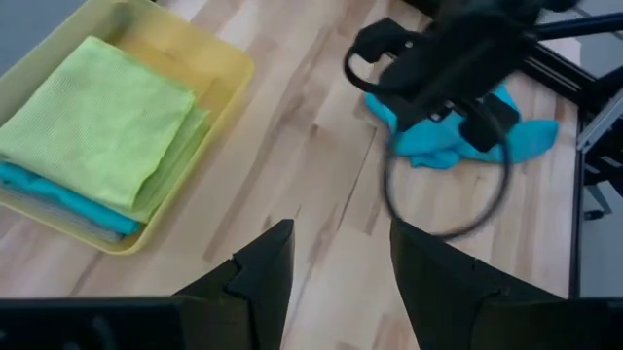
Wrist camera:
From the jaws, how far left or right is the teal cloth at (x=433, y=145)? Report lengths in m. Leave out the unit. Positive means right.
0.16
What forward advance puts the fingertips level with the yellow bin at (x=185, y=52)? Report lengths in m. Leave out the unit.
0.34
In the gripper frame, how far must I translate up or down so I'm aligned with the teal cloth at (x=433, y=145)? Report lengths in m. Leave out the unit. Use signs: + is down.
0.05
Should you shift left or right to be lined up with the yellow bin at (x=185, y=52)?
left
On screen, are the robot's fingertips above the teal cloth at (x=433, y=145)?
no
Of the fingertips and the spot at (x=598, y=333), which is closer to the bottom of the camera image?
the spot at (x=598, y=333)
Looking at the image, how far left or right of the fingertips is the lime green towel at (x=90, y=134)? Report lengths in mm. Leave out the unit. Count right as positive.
-230
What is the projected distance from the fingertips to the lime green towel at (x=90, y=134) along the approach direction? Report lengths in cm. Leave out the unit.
20
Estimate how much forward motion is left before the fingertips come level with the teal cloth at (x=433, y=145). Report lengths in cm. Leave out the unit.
34
